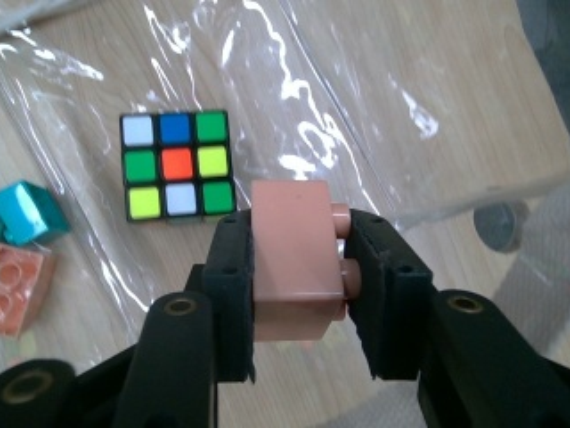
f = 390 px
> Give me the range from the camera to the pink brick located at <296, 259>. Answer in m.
Around 0.092 metres.
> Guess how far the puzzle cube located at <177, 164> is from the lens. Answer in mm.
I'd say 195 millimetres.
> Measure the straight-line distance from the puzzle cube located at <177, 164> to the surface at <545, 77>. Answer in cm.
approx 30.3 centimetres
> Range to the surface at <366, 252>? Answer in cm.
Estimated at 8.7 centimetres.
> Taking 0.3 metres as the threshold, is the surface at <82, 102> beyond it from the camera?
No
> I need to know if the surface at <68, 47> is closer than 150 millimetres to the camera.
No
